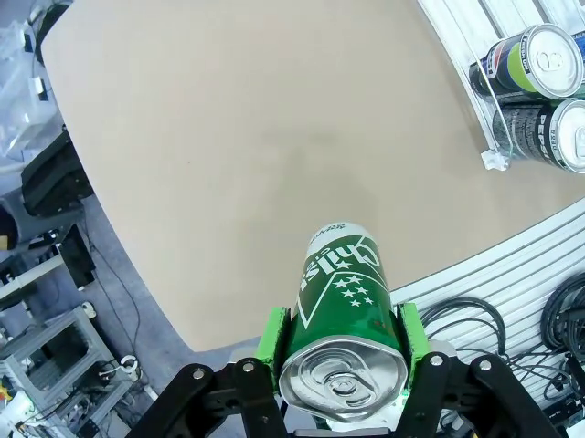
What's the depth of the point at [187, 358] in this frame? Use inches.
67.7 inches
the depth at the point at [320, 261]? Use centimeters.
16.6 centimeters
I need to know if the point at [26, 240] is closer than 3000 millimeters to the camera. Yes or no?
yes
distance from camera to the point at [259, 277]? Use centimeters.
42.3 centimeters
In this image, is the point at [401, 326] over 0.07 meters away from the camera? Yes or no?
yes
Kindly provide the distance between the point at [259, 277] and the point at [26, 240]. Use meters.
1.549 meters
